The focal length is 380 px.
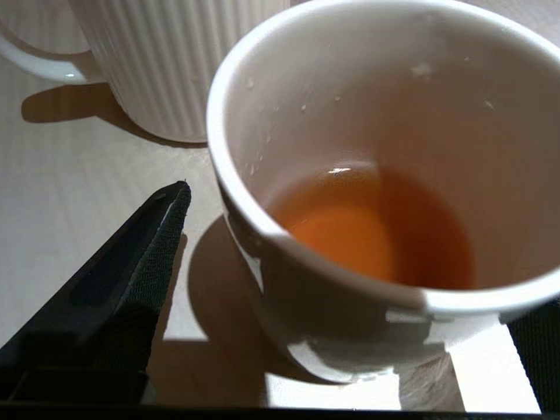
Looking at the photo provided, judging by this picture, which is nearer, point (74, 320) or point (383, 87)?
point (74, 320)

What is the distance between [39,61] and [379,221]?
16.4 centimetres

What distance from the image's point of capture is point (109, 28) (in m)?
0.15

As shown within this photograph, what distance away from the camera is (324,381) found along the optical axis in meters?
0.14

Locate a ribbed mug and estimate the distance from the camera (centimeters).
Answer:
[179, 64], 15.9 centimeters

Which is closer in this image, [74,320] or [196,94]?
[74,320]

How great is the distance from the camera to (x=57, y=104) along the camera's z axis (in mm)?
211

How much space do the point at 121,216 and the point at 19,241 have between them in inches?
1.71

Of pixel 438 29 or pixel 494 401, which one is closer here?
pixel 438 29

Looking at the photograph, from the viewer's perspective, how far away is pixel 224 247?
0.542 ft

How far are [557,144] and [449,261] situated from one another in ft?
0.16

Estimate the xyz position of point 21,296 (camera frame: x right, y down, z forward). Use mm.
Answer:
(-104, 35, 155)

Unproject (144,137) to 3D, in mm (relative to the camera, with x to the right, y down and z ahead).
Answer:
(-70, -37, 198)

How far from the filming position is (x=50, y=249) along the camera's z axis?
0.545ft

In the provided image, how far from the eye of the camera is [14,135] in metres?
0.20

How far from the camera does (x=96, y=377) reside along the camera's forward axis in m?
0.07

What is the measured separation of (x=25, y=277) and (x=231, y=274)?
8.5 centimetres

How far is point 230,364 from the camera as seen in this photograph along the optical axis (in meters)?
0.14

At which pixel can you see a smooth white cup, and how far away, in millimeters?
(412, 175), 127 millimeters
